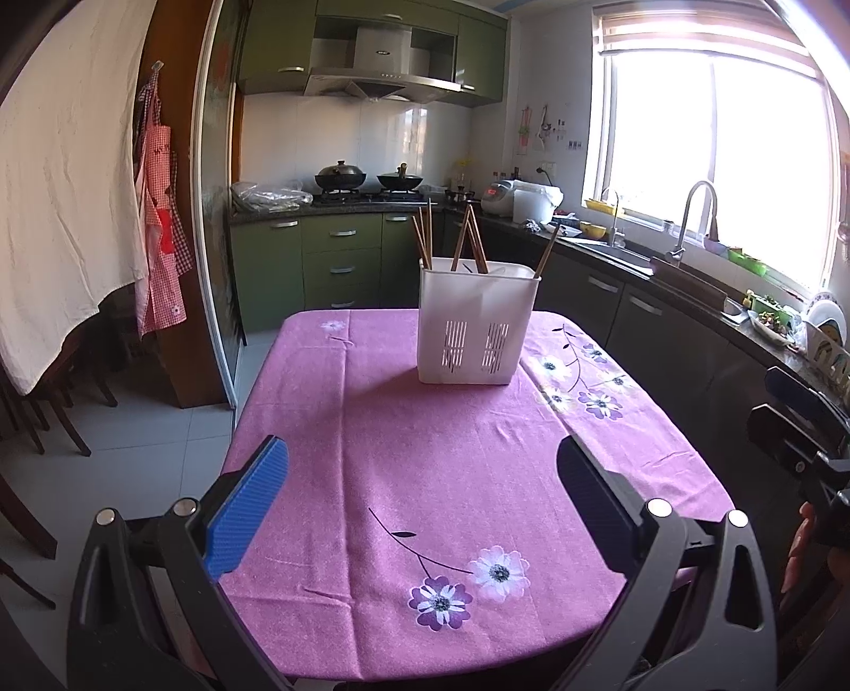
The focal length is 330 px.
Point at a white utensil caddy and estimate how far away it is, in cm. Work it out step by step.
Position in the image: (478, 325)
Endpoints: (419, 319), (527, 324)
Size in the image = √((527 − 419)² + (324 − 319)²) = 108 px
True size ≈ 13.7 cm
Depth = focal length × true size ÷ size in the image = 330 × 13.7 ÷ 108 = 41.9 cm
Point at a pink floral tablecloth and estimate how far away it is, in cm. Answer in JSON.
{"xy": [425, 468], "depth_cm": 31.7}
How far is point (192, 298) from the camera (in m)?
1.047
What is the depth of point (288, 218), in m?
1.576
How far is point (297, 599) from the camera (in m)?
0.182
